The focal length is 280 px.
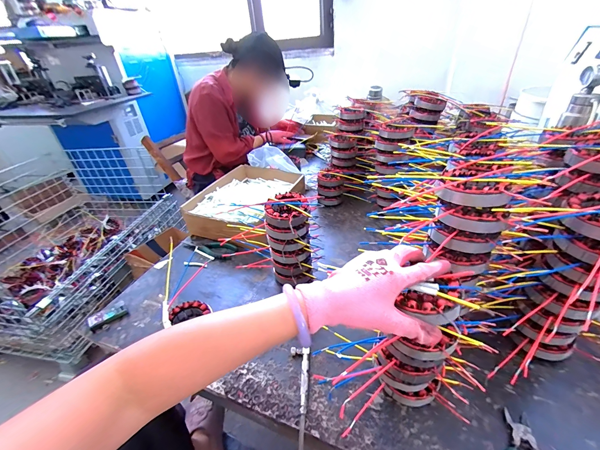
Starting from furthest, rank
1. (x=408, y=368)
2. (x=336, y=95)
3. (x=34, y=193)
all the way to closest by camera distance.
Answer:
(x=336, y=95), (x=34, y=193), (x=408, y=368)

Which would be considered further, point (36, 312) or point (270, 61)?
point (270, 61)

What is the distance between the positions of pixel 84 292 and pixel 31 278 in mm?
420

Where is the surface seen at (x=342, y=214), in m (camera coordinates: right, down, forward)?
(0.134, -0.032, 0.861)

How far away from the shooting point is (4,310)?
1027mm

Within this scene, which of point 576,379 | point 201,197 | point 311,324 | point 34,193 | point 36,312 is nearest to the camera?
point 311,324

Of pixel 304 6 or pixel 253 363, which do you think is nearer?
pixel 253 363

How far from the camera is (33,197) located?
1.520 meters

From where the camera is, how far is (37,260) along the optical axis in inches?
53.57

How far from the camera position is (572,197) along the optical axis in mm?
355

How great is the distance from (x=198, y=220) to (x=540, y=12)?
1527 mm

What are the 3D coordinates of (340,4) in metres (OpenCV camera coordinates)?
(0.250, -1.348, 1.693)

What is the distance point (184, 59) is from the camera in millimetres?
2121

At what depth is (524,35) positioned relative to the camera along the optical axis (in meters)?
1.144

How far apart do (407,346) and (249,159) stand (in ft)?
2.612

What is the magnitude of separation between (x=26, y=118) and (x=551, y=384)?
8.829 feet

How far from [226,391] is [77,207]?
1916mm

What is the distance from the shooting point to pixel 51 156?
149.4 centimetres

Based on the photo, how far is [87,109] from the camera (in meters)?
1.647

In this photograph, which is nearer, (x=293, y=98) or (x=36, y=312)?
(x=36, y=312)

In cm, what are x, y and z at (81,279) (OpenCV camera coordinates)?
(-85.0, 21.4, 108.8)

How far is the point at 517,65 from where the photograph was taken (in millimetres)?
1203

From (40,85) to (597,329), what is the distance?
2.894m
